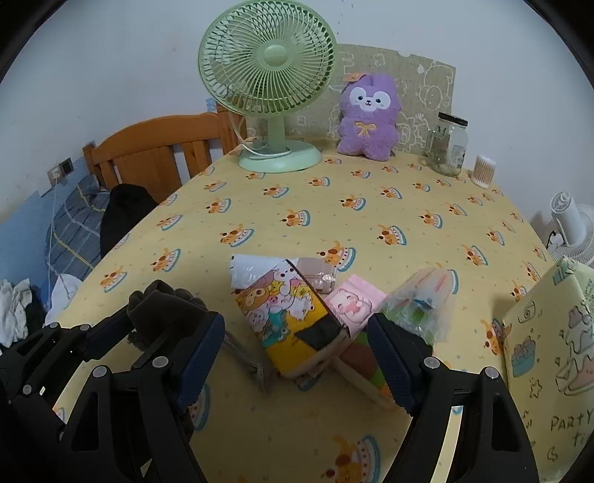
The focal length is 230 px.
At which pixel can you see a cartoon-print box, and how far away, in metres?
[290, 320], 0.140 metres

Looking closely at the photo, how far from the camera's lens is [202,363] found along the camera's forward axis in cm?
8.0

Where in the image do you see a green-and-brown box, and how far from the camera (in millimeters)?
[366, 359], 125 millimeters

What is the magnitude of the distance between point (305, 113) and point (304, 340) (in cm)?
57.5

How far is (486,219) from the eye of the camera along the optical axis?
11.06 inches

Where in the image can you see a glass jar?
(449, 149)

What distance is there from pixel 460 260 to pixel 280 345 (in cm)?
22.4

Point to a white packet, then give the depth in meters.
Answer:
[253,271], 0.194 meters

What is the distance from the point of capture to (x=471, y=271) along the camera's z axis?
20.2 centimetres

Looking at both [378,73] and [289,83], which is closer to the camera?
[289,83]

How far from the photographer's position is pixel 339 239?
0.25m

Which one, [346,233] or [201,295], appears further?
[346,233]

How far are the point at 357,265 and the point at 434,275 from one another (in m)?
0.08

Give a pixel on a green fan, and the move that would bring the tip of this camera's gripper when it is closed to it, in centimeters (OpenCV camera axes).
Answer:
(267, 74), offset (-4.0, -29.4, 12.0)

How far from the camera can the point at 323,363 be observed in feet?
0.44

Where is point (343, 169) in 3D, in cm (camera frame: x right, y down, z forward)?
(9.2, -16.4, 40.5)

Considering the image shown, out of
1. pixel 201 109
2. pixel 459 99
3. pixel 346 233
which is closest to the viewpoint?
pixel 346 233

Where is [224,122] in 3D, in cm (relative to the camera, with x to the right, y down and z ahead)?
(-19.8, -37.4, 54.4)

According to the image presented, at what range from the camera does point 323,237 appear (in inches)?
9.88

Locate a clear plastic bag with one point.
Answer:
(420, 308)

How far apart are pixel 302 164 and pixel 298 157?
1.9 centimetres

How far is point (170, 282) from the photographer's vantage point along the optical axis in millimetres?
207

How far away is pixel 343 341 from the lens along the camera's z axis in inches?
5.16
